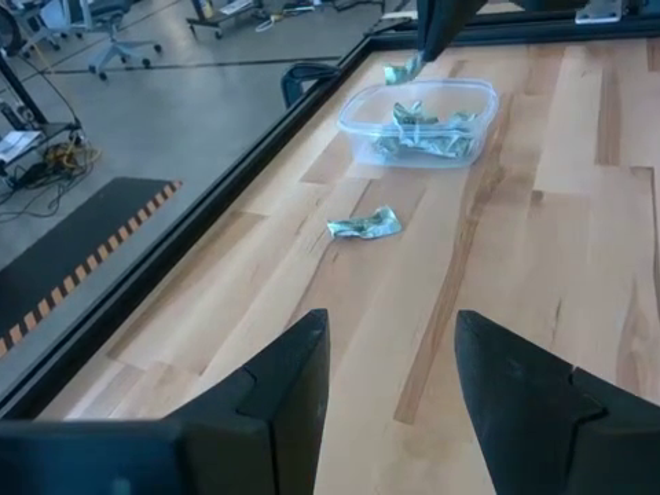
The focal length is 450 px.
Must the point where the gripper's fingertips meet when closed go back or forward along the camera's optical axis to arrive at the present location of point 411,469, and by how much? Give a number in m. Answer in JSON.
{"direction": "forward", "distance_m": 0.113}

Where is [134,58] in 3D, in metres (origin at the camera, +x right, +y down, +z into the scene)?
(-1.720, -1.663, 4.001)

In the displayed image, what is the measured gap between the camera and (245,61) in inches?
135.11

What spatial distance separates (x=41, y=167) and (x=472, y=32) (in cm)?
280.7

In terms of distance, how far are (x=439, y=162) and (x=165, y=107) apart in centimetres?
307.5

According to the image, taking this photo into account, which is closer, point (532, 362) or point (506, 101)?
point (532, 362)

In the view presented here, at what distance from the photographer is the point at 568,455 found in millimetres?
59

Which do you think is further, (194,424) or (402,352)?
(402,352)

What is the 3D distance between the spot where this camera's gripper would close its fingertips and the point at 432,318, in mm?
187

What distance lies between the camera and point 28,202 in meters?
2.498

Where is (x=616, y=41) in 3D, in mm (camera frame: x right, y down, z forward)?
(344, -247, 514)

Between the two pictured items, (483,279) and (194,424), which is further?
(483,279)

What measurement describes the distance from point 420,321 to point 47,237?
2362mm

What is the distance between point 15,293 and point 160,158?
100.7 cm

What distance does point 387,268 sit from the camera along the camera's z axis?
1.083 feet

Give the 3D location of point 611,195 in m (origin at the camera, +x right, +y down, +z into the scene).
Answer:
(0.217, -0.040, 0.331)

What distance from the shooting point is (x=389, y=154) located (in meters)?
0.421

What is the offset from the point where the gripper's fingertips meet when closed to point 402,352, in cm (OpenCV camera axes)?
(2.9, 4.5, 16.5)

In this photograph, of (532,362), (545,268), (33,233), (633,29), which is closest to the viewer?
(532,362)

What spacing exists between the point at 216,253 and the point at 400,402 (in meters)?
0.215

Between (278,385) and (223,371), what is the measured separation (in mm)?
243

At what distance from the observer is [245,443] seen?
4.8cm

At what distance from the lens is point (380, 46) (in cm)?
65.7

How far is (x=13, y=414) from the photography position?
296mm

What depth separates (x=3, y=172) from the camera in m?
2.596

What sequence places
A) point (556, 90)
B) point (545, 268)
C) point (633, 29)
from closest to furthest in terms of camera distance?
point (545, 268)
point (556, 90)
point (633, 29)

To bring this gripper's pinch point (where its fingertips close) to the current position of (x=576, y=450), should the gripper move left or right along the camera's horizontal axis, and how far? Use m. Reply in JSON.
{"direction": "right", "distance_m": 0.017}
